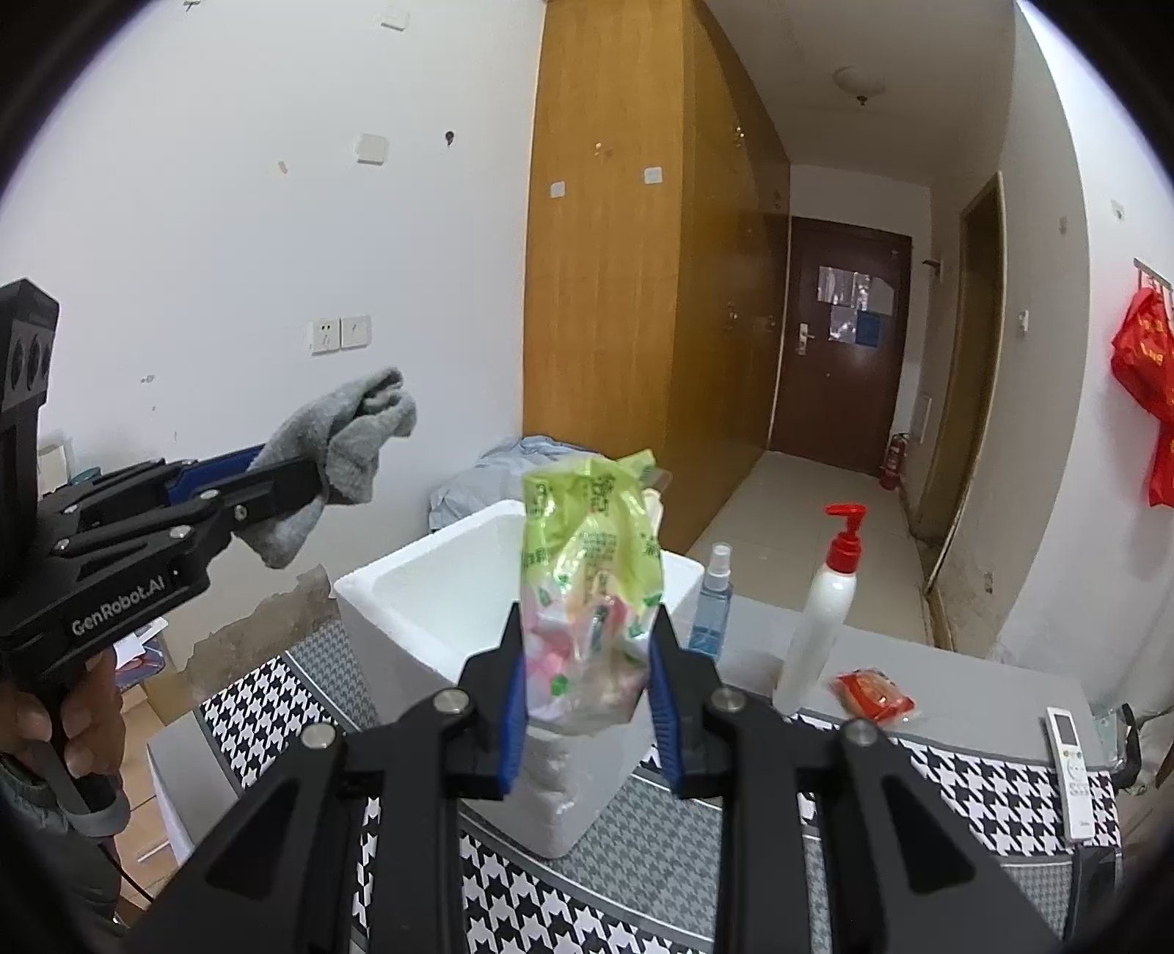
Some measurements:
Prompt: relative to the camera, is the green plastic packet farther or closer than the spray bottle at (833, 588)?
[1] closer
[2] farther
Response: 1

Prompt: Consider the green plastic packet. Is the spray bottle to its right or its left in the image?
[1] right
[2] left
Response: 1

